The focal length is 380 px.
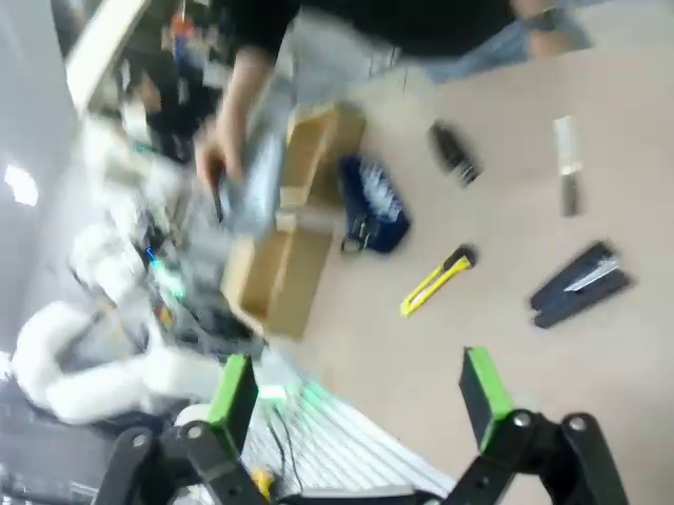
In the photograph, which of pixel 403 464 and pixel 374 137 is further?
pixel 374 137

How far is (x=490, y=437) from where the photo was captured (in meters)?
0.094

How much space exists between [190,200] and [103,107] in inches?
136.71

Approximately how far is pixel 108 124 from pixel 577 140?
19.117 ft

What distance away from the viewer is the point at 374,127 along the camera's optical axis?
0.751 m

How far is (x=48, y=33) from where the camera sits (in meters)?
2.169

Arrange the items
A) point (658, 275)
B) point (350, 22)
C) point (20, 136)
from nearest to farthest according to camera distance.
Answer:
point (658, 275) → point (350, 22) → point (20, 136)

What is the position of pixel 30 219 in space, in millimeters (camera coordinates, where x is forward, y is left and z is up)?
(3706, 3928, 527)

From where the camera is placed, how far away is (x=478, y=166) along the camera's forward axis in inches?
20.06

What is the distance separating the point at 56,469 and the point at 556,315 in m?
4.356

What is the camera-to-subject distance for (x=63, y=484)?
2.558 m

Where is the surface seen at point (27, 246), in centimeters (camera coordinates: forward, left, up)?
(387.3, 412.9, 18.4)

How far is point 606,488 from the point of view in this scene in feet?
0.208

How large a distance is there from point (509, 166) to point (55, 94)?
455.8 centimetres

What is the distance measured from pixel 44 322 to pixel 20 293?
477.1 centimetres

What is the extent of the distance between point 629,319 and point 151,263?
1110 millimetres

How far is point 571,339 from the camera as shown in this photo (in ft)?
1.135

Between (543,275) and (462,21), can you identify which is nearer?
(543,275)

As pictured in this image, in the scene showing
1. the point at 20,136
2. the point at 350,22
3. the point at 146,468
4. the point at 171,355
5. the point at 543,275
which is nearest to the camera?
the point at 146,468

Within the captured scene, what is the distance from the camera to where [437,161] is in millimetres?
581

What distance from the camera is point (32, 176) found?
3.327 metres

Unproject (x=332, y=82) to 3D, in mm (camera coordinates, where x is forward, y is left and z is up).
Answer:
(3019, 37, 1533)

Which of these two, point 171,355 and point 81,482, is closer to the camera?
point 171,355
